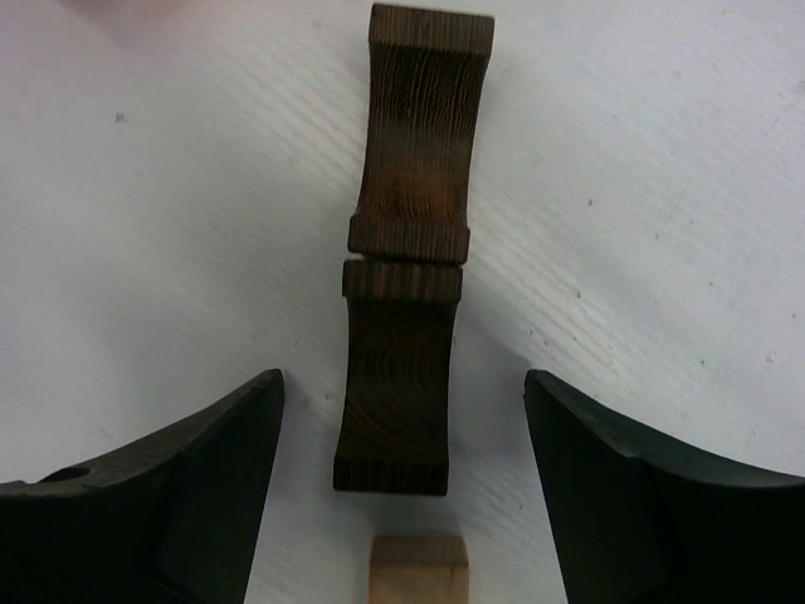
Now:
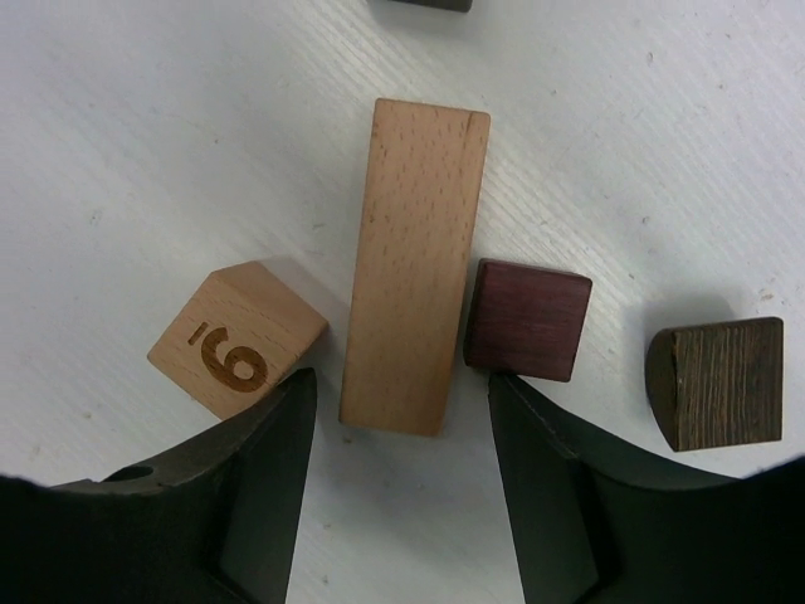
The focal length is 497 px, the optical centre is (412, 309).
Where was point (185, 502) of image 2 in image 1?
on the gripper
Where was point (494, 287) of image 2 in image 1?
out of view
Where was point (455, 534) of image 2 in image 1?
out of view
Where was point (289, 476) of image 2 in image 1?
on the gripper
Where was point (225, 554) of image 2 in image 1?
on the gripper
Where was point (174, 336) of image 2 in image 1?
out of view
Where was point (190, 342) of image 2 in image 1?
out of view
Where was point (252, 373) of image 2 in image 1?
moved
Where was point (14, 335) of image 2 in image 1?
out of view
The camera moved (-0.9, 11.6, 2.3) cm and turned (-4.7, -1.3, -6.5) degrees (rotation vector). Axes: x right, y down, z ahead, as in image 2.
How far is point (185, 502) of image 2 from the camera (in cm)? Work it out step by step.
In image 1: it moves with the camera, so can't triangulate
Estimated depth ≈ 6.0 cm
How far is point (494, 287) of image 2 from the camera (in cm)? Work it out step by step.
In image 1: out of view, so can't triangulate
Estimated depth ≈ 13.1 cm
